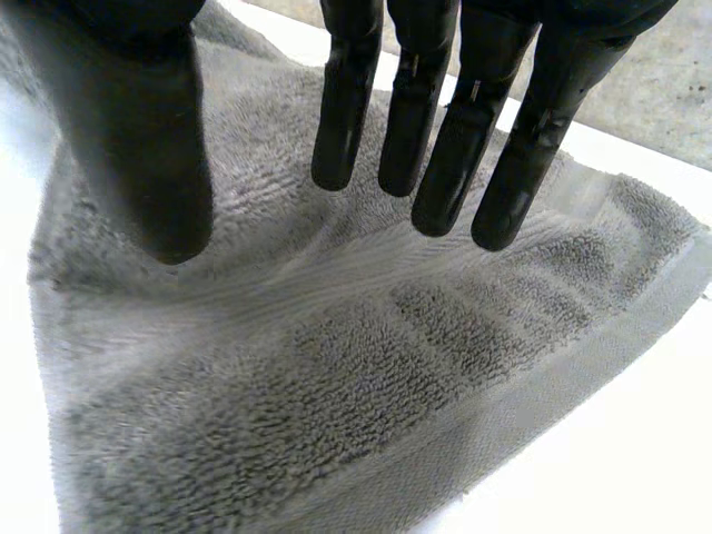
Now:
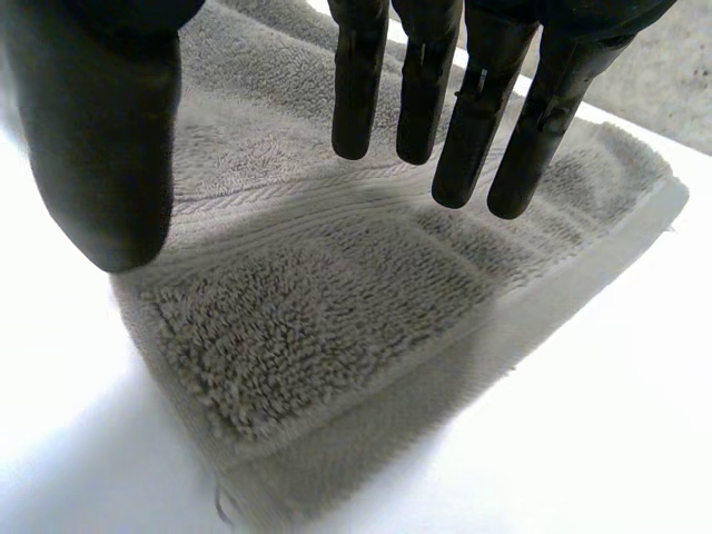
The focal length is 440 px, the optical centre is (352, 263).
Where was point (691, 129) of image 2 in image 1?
[691, 145]
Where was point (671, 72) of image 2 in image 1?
[666, 89]
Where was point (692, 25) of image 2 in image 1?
[683, 40]
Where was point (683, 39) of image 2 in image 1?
[675, 55]
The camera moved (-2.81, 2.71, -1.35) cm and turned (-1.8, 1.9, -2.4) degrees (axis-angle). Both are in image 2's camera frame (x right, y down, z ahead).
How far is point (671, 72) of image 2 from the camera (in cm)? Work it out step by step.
In image 1: (666, 89)
Lens distortion: small
Without the rotation = (666, 89) rotated by (1.8, -1.9, 2.4) degrees = (655, 90)
Parallax in y = 90 - 72 = 18 px
Pixels from centre = 90 - 263 = -173 px
Depth = (focal length * move down - pixels from centre * move ahead) / parallax = (440 * 2.71 - (-173) * (-1.35)) / 18 = (1192.4 - 233.55) / 18 = 958.85 / 18 = 53.3 cm
